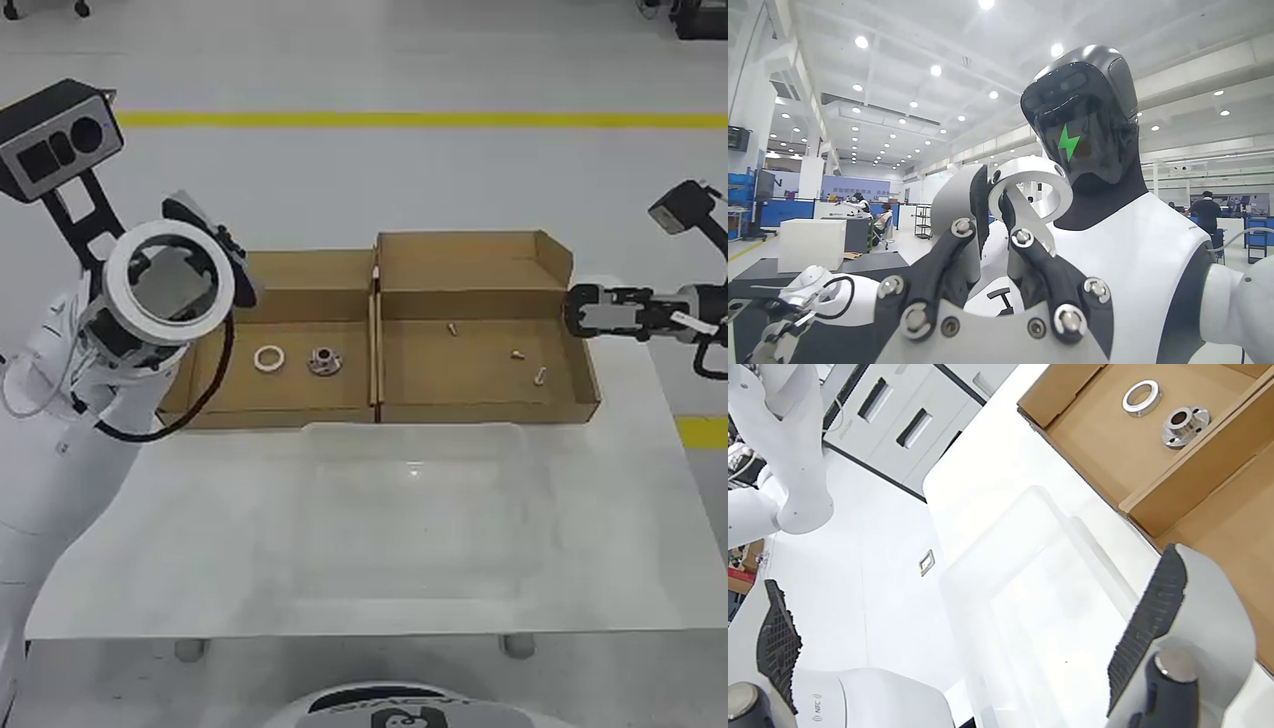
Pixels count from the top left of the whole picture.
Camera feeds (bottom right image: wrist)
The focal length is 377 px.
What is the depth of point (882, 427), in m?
1.098
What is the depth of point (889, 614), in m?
2.347
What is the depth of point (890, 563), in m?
2.570
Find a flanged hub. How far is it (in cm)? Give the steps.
Pixel: (1181, 425)
Edges: (1164, 442), (1201, 408)
Size in pixels = sqrt((1201 - 1164)**2 + (442 - 408)**2) = 50 px
Actual size ~ 5.7 cm
Distance = focal length * actual size / size in pixels = 377 * 5.7 / 50 = 43.0 cm
